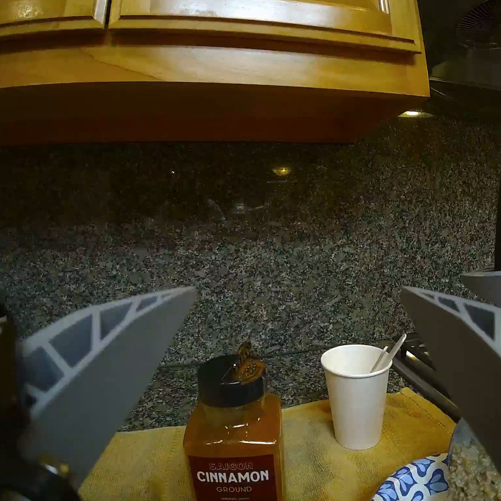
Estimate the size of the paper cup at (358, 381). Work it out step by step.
Physical size ≈ 12.6 cm
Edge pixels: (352, 344), (371, 447)
Apparent size = √((371 − 352)² + (447 − 344)²) = 105 px
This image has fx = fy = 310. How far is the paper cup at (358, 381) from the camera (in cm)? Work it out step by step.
Distance = focal length × physical size / apparent size = 310 × 12.6 / 105 = 37.2 cm
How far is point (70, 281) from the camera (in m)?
0.565
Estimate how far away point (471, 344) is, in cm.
7.2
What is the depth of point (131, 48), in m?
0.353
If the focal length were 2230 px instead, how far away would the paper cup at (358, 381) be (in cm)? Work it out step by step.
Distance = focal length × physical size / apparent size = 2230 × 12.6 / 105 = 267.6 cm
